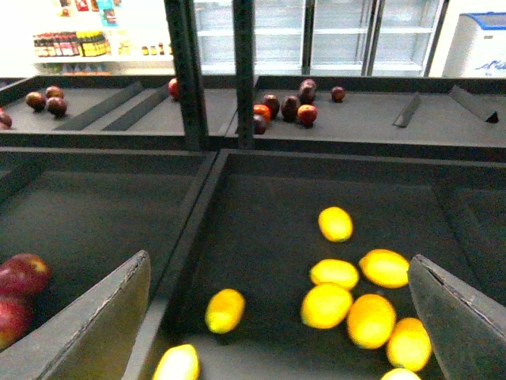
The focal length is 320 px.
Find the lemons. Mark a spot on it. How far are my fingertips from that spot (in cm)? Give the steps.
Where the fingertips would meet: pixel (277, 264), depth ≈ 10.0 cm
Lemons: pixel (226, 310), depth ≈ 51.4 cm
Forward = object depth - fingertip depth = 51.4 - 10.0 = 41.4 cm
Right of the fingertips ≈ -5.1 cm
Down from the fingertips ≈ 16.8 cm
Distance = √(forward² + right² + down²) = √(41.4² + (-5.1)² + 16.8²) = 45.0 cm
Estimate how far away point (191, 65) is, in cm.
79.6
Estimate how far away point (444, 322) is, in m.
0.083
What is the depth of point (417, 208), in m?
0.788
